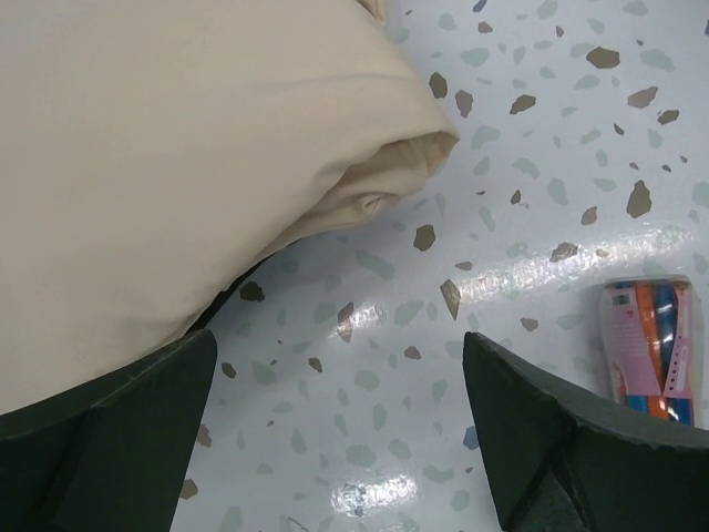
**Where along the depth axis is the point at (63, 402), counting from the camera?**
3 inches

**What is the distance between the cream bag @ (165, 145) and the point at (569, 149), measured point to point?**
10 inches

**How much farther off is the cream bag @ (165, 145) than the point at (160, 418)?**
3 inches

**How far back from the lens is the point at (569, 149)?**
11 inches

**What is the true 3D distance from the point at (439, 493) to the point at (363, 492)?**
2 inches

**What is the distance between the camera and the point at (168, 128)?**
7 inches

